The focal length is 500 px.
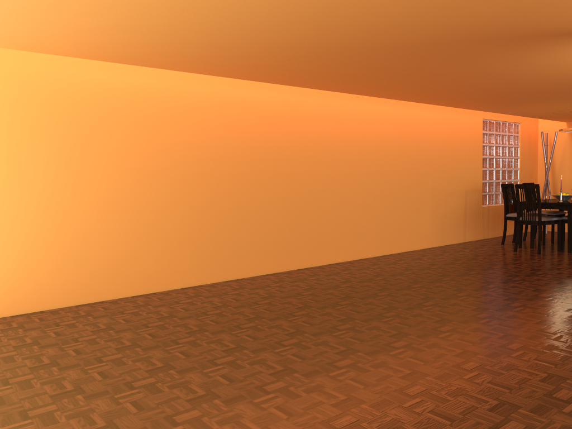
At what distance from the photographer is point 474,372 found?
226 centimetres

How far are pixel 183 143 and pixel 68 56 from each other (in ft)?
3.94

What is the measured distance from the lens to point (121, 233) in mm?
3868

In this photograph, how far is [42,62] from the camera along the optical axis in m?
3.47

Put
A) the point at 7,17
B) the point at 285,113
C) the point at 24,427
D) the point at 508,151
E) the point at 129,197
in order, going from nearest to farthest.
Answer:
the point at 24,427
the point at 7,17
the point at 129,197
the point at 285,113
the point at 508,151

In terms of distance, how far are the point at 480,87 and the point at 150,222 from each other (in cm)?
319

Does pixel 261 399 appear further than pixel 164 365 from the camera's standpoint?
No

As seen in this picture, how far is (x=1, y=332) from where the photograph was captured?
304cm

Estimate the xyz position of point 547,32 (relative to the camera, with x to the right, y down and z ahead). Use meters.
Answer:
(1.51, -1.05, 2.86)

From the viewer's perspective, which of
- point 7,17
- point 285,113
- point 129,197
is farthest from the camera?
point 285,113

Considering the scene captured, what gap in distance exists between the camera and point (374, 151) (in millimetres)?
5632

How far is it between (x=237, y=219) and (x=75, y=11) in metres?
2.46

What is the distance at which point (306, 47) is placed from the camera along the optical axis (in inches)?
121

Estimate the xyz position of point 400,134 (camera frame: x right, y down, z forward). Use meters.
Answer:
(1.37, -0.96, 5.90)

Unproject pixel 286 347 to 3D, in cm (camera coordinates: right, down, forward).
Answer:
(0, 71, 266)

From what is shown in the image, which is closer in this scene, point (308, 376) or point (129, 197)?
point (308, 376)

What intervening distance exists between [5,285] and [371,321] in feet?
8.13

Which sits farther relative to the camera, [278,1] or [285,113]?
[285,113]

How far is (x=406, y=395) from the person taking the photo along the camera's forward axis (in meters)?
2.03

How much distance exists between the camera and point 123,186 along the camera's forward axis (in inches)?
152

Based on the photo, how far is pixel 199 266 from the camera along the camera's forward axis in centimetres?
430

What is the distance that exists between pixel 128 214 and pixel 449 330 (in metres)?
2.51

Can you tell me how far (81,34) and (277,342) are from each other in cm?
201
